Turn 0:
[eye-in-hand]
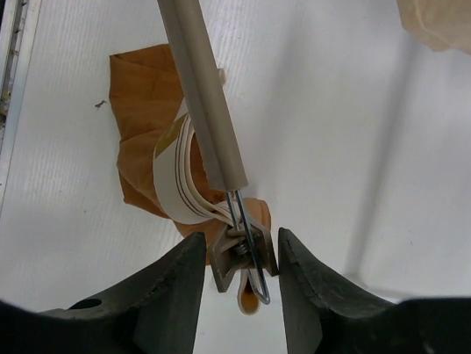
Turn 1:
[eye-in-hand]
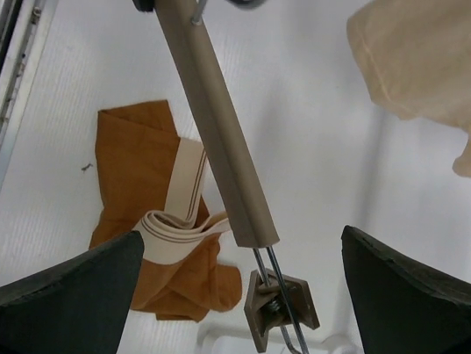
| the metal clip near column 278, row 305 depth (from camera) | 0.15 metres |
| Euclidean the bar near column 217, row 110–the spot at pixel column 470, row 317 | 0.11 metres |
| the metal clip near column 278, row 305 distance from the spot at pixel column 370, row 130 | 0.38 metres |
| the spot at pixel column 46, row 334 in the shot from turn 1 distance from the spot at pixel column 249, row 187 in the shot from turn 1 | 0.09 metres |
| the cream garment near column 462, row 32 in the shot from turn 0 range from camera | 0.27 metres |
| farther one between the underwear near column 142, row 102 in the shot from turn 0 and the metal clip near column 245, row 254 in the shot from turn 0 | the underwear |
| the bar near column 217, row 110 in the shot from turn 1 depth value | 0.14 metres |
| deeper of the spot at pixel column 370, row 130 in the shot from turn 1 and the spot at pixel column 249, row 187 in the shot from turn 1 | the spot at pixel column 370, row 130 in the shot from turn 1 |
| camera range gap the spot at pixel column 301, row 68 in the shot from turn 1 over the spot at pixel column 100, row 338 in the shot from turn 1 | 0.34 metres |
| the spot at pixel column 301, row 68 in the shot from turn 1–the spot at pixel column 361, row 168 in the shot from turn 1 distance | 0.15 metres |
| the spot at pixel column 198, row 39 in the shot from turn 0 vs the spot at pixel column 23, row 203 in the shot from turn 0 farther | the spot at pixel column 23, row 203 in the shot from turn 0 |
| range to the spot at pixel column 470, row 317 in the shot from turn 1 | 0.06 metres |
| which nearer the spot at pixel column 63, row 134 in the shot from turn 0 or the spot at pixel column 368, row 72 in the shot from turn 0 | the spot at pixel column 63, row 134 in the shot from turn 0 |
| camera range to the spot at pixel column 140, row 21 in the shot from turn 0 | 0.37 metres |
